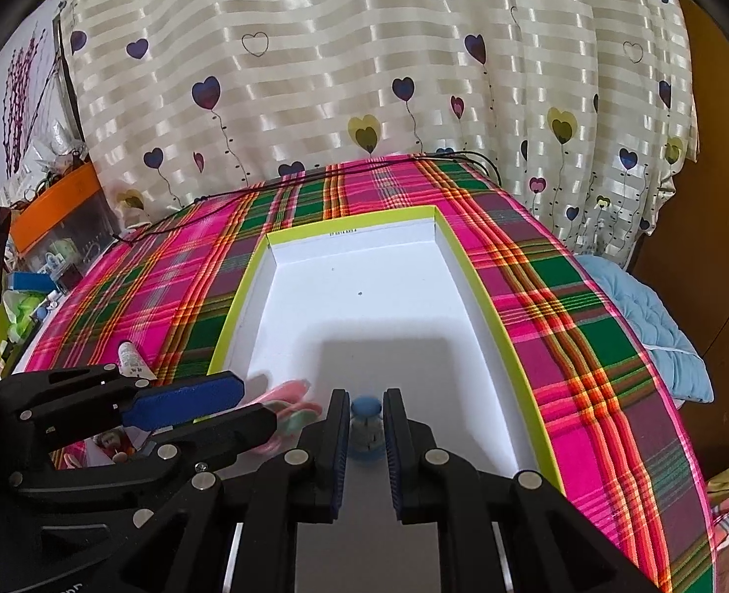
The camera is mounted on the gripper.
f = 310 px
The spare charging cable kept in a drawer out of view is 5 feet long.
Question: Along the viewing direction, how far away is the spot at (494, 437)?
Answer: About 0.126 m

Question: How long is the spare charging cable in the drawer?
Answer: The spare charging cable is 5 feet long.

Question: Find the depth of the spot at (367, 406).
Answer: About 0.118 m

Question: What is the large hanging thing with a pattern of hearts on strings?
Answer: It is a pale curtain decorated with heart-shaped balloons.

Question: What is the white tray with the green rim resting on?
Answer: The plaid tablecloth.

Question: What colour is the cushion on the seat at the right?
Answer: Light blue.

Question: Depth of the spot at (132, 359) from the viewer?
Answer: About 0.192 m

